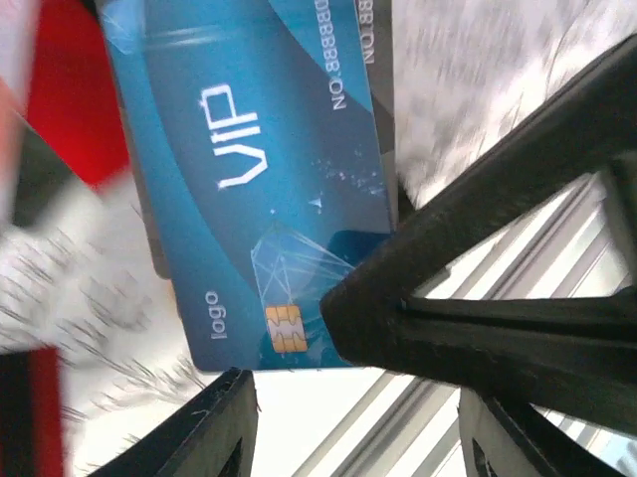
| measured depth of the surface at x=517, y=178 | 6.1 cm |
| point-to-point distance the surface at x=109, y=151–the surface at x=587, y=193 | 21.9 cm |
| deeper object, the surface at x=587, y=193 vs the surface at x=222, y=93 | The surface at x=587, y=193 |
